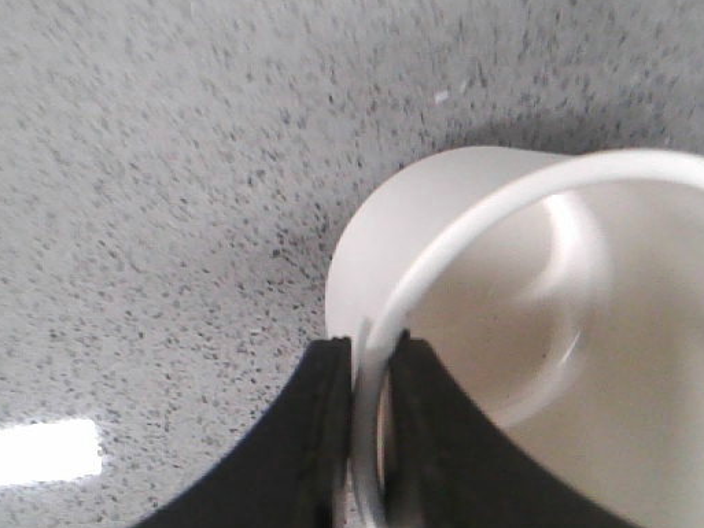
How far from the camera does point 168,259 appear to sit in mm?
260

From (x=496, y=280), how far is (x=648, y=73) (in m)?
0.085

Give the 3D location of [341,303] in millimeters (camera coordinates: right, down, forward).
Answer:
(-3, 12, 212)

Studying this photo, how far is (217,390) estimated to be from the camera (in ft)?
0.844

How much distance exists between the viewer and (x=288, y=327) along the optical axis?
0.250m

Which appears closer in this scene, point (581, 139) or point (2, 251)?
point (581, 139)

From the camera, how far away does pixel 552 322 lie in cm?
21.1

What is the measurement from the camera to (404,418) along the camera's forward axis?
9.5cm

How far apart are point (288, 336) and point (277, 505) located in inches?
7.09

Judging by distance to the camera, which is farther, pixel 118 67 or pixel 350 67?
pixel 118 67

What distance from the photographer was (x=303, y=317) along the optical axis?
0.815 ft

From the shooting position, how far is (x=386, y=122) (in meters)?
0.238

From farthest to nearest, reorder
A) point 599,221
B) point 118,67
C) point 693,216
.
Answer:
point 118,67, point 599,221, point 693,216

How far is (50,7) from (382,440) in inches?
9.30

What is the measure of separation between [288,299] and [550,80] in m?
0.120

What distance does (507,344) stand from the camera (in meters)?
0.214

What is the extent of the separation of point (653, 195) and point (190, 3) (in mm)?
185

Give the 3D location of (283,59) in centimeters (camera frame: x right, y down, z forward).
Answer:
(-2.5, -7.5, 24.6)

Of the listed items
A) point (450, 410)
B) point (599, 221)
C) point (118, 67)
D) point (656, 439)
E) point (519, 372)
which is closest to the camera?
point (450, 410)

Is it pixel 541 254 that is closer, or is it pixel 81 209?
pixel 541 254

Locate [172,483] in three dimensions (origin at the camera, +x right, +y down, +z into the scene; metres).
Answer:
(-0.068, 0.083, 0.263)

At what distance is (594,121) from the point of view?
222 millimetres

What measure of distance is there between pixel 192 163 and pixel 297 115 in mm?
45
